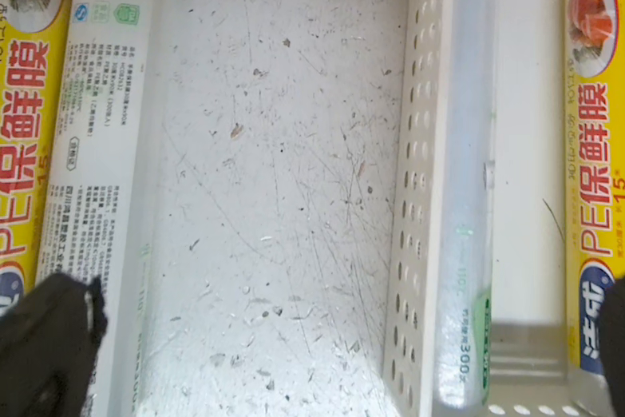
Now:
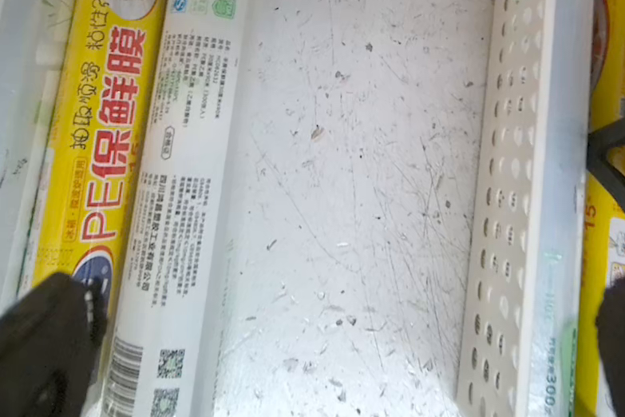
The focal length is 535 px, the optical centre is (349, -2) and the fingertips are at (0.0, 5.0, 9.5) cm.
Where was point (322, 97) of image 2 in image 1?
[241, 95]
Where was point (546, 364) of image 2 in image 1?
[460, 335]
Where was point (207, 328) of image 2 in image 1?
[122, 334]
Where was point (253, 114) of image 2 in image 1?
[170, 117]
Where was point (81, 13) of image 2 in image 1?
out of view
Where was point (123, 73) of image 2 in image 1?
[25, 87]
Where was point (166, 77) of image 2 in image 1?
[70, 87]
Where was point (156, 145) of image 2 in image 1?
[62, 157]
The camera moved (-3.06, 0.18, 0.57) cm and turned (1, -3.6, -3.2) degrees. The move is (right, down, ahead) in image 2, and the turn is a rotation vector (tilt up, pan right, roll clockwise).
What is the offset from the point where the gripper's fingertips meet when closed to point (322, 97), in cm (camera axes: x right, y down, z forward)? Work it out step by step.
Same point in image 1: (241, 95)
Lens distortion: small
Corrected for the turn = (241, 95) rotated by (-1, 3.6, 3.2) degrees = (270, 98)
Shift in x = 270 − 322 = -52 px
Pixels from centre = 270 − 349 = -79 px
Depth = (focal length × move right − pixels from centre × move ahead) ÷ shift = (535 × (-3.06) − (-79) × 0.57) ÷ (-52) = (-1637.1 − (-45.03)) ÷ (-52) = -1592.07 ÷ (-52) = 30.6 cm
Right of the camera ≈ -1.5 cm
Down from the camera ≈ 5.4 cm
From the fingertips = (right, down, depth) − fingertips = (-1.5, 5.4, 30.6) − (0.0, 5.0, 9.5) = (-1.5, 0.4, 21.1) cm
Would closing now pinch that exact spot? no
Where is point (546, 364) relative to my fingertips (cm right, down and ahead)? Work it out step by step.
Same point in image 1: (460, 335)
Lens distortion: small
Corrected for the turn = (460, 335) rotated by (-1, 3.6, 3.2) degrees = (477, 360)
Shift in x = 477 − 546 = -69 px
Pixels from centre = 477 − 349 = 128 px
Depth = (focal length × move right − pixels from centre × move ahead) ÷ shift = (535 × (-3.06) − 128 × 0.57) ÷ (-69) = (-1637.1 − 72.96) ÷ (-69) = -1710.06 ÷ (-69) = 24.8 cm
Right of the camera ≈ 9.2 cm
Down from the camera ≈ 15.9 cm
From the fingertips = (right, down, depth) − fingertips = (9.2, 15.9, 24.8) − (0.0, 5.0, 9.5) = (9.2, 10.9, 15.3) cm
Would closing now pinch that exact spot? no
